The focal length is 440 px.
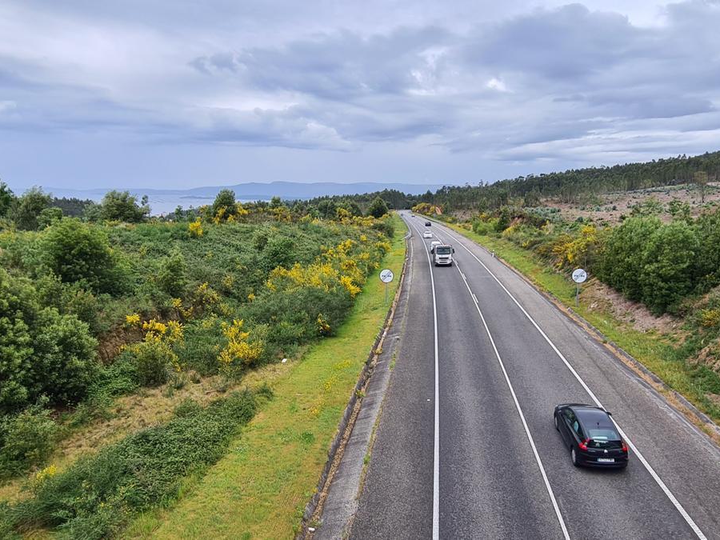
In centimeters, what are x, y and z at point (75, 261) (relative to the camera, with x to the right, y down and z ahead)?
(-1288, -40, 2099)

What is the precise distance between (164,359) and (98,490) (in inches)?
294

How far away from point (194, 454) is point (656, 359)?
60.1ft

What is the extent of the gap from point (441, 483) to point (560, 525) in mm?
3008

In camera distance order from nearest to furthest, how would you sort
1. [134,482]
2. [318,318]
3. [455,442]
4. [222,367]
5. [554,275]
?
[134,482]
[455,442]
[222,367]
[318,318]
[554,275]

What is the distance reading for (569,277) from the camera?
3321 centimetres

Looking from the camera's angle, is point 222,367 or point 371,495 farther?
point 222,367

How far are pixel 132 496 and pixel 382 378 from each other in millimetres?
9921

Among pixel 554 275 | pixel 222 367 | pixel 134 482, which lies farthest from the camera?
pixel 554 275

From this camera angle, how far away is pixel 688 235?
2131 centimetres

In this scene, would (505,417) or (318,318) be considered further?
(318,318)

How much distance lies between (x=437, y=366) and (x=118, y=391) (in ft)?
40.7

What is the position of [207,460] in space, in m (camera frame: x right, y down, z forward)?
(-4.22, 5.32, 12.62)

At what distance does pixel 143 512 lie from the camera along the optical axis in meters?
10.6

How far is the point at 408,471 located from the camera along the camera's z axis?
1219cm

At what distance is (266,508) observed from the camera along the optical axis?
10679mm

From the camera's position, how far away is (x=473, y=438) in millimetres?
13635

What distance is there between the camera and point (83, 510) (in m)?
10.2

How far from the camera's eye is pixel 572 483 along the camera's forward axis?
37.5 feet

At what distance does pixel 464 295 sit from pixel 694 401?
17.3 m

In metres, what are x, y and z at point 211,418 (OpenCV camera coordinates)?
(-4.75, 4.80, 14.58)

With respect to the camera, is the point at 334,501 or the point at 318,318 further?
the point at 318,318

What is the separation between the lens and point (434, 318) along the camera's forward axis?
26290 millimetres
